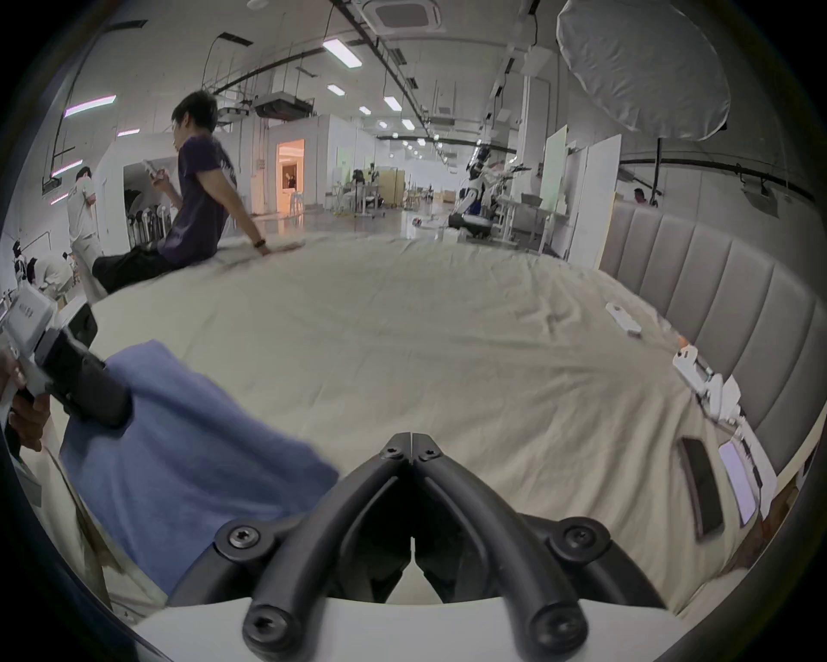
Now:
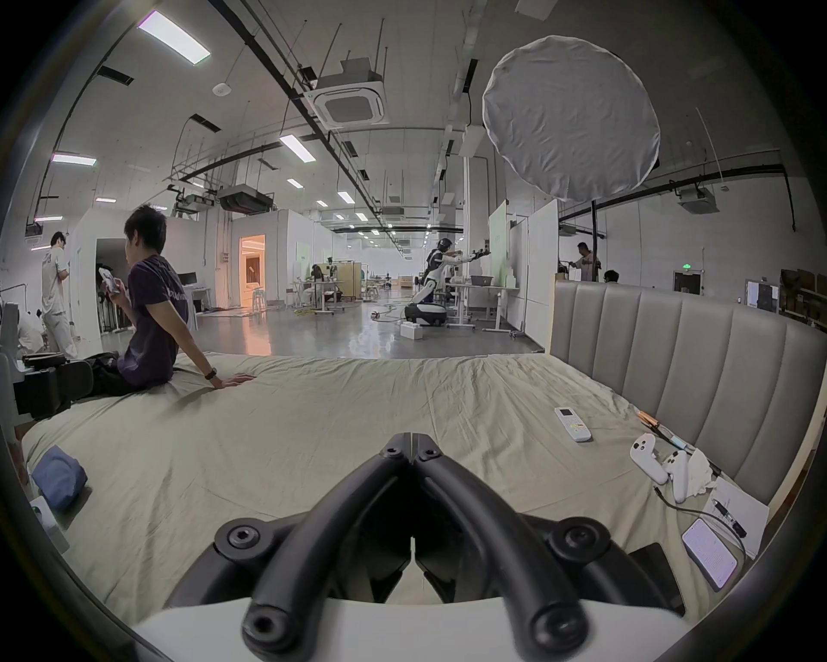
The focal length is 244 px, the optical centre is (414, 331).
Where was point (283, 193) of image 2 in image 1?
[323, 100]
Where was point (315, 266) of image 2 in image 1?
[357, 171]
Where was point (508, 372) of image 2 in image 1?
[561, 269]
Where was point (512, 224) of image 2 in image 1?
[570, 151]
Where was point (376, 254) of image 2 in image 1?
[419, 165]
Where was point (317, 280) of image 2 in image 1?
[358, 183]
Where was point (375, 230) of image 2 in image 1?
[421, 140]
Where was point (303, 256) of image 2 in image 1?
[344, 161]
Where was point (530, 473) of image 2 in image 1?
[590, 341]
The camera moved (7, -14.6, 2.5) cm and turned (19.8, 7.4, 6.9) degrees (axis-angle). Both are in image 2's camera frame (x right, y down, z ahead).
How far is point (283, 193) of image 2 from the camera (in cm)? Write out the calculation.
In image 1: (323, 100)
Lens distortion: too large to triangulate
Depth ≈ 627.6 cm
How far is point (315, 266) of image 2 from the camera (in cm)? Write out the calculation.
In image 1: (357, 171)
Lens distortion: too large to triangulate
Depth ≈ 615.9 cm
